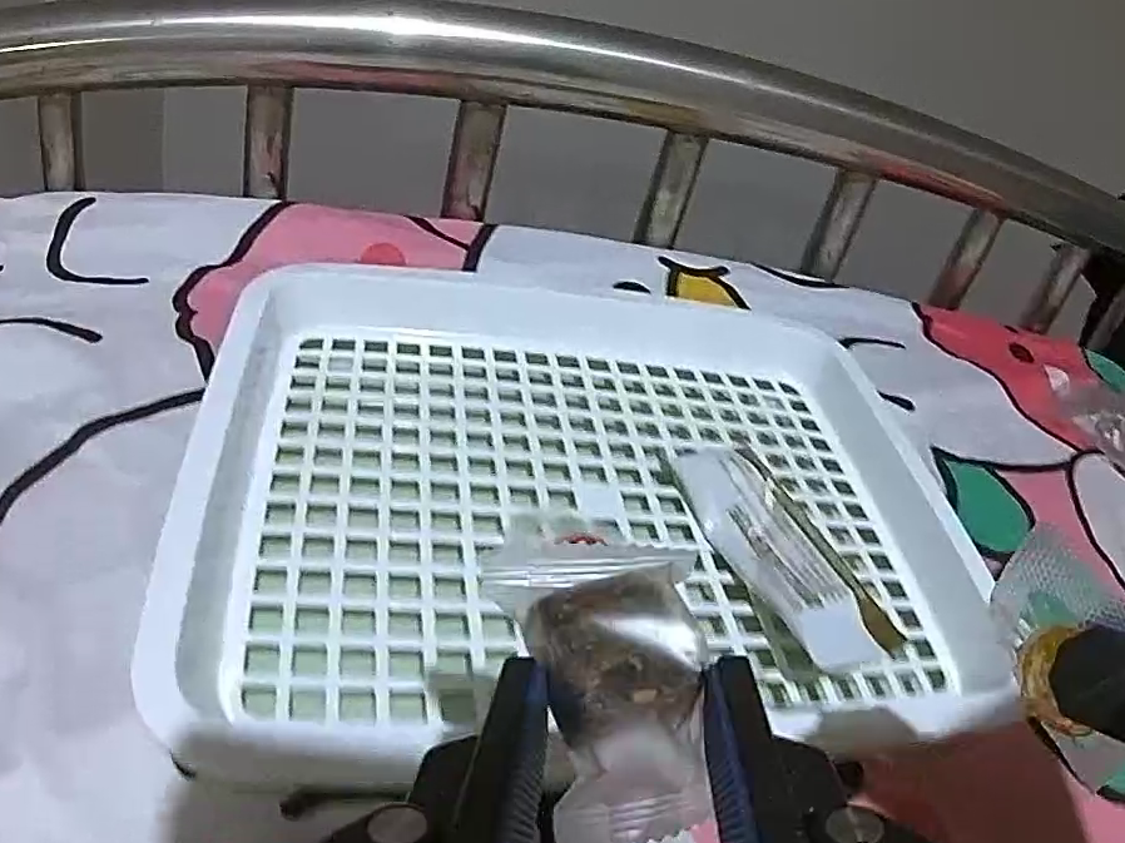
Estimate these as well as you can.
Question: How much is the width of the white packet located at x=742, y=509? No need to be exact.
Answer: 3 cm

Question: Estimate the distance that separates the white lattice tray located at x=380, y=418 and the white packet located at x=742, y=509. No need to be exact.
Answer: 15 cm

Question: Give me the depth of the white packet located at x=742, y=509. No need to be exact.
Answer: 31 cm

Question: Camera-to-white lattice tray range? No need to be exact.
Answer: 31 cm

